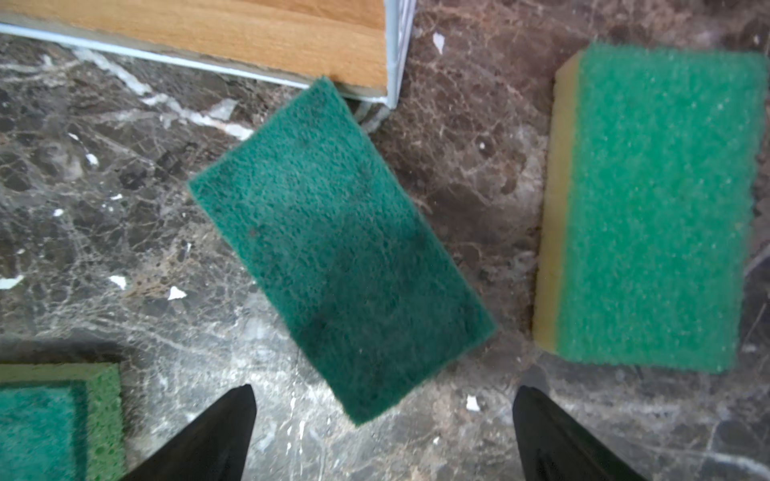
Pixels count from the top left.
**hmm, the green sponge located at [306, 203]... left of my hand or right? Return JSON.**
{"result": "left"}

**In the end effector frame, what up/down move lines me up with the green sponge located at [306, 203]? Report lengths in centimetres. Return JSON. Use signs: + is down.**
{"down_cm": -5.4}

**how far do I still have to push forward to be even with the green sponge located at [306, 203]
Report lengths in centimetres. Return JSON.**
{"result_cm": 4.3}

